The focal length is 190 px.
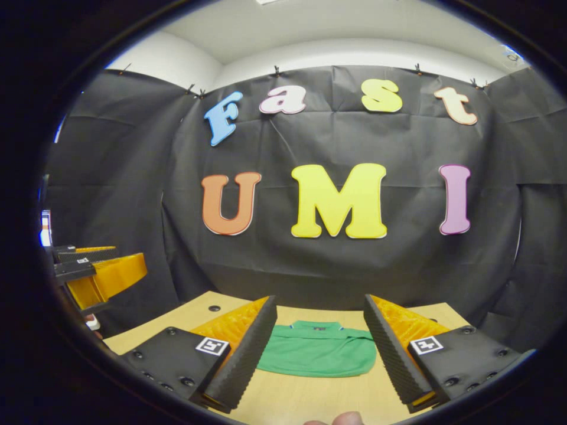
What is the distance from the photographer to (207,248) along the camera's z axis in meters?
0.826

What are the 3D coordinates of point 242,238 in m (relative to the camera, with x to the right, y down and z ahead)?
(-0.174, 0.119, 0.771)

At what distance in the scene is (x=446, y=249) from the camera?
1.630ft

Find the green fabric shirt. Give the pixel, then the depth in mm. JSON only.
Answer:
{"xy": [318, 356], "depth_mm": 373}

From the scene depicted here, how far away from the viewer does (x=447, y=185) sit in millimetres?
498

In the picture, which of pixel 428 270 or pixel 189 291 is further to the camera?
pixel 189 291

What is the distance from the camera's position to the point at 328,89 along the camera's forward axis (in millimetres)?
724

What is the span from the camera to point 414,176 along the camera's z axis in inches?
22.40

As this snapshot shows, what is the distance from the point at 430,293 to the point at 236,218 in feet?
2.929

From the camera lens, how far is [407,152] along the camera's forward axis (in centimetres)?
58.9

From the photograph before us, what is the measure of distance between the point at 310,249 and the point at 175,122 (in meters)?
1.053

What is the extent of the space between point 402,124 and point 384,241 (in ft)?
1.876

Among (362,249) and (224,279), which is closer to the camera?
(362,249)

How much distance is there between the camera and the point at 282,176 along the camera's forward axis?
745 mm

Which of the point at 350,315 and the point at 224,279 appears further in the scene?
the point at 224,279

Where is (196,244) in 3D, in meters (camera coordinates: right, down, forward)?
(-0.433, 0.168, 0.846)

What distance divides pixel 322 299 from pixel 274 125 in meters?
0.875

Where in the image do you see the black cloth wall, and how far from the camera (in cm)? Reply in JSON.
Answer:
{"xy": [347, 265], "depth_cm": 63.2}

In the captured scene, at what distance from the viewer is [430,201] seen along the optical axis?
0.531 meters

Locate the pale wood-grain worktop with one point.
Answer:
(305, 401)
